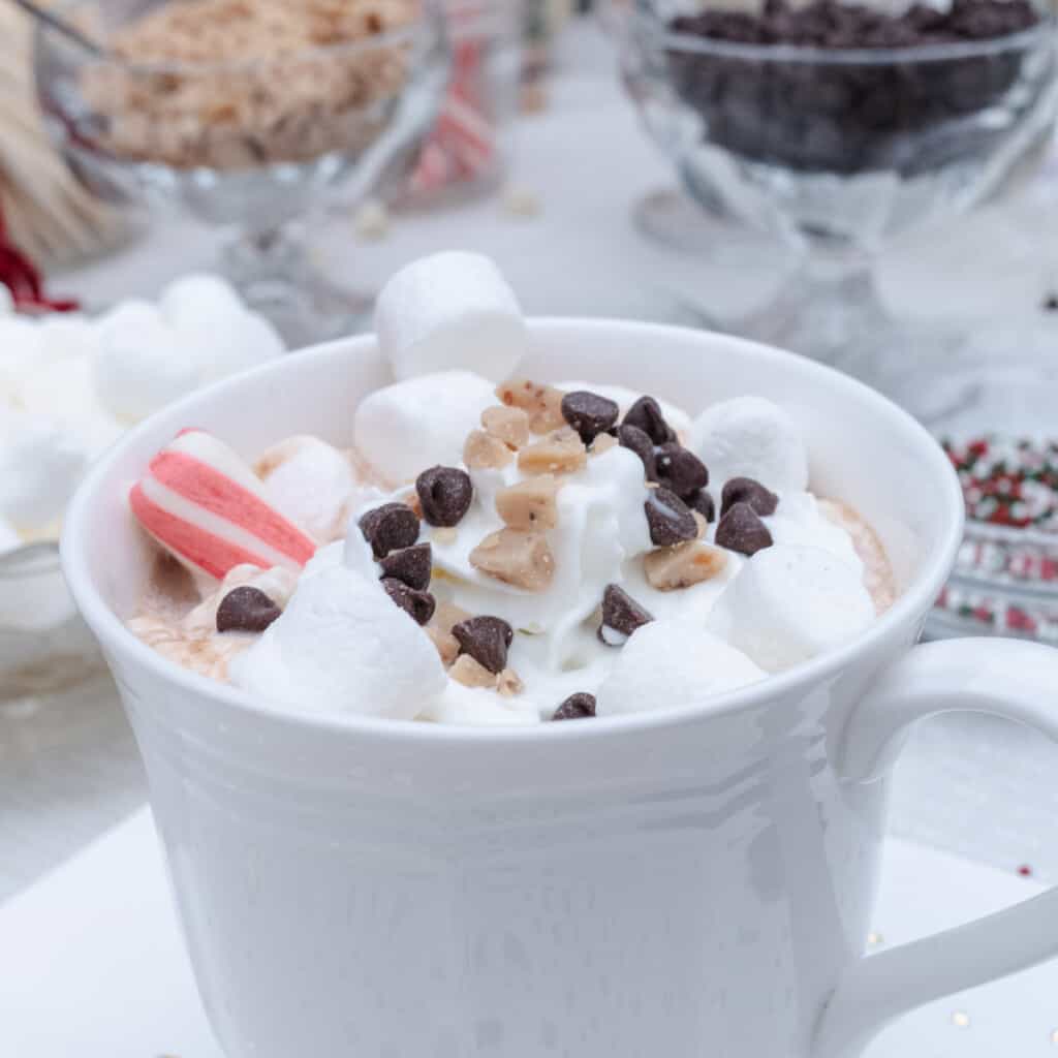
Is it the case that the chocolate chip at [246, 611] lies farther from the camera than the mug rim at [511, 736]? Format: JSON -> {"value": true}
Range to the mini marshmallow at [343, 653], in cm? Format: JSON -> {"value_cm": 21.0}
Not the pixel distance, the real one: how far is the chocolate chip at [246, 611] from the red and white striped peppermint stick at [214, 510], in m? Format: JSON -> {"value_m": 0.015}
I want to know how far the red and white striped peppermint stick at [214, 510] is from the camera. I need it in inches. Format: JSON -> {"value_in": 9.5}
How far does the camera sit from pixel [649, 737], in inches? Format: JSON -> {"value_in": 7.7}
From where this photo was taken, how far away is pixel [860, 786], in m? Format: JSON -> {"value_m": 0.220}
